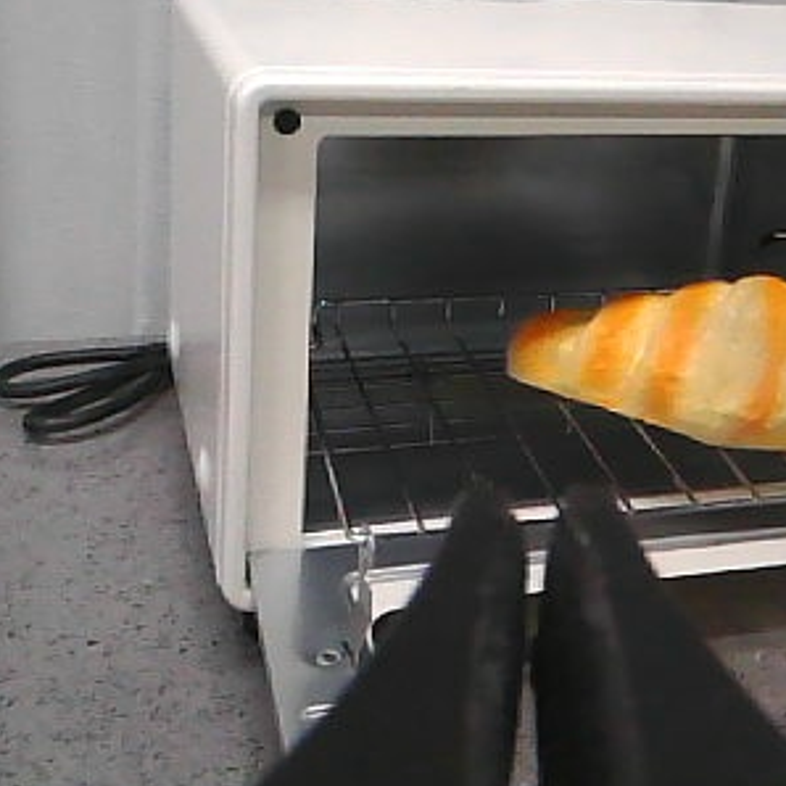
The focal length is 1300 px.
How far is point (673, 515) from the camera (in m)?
0.473
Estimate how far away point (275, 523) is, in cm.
42.4
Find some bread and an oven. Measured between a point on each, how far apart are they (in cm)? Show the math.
Bread: at (729, 365), depth: about 43.9 cm
Oven: at (418, 172), depth: about 59.9 cm
Difference in the image plane: about 13.9 cm
Depth difference = 59.9 - 43.9 = 16.0 cm
Total distance = sqrt(difference in the image plane^2 + depth difference^2) = sqrt(13.9^2 + 16.0^2) = 21.2 cm
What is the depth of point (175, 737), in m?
0.407
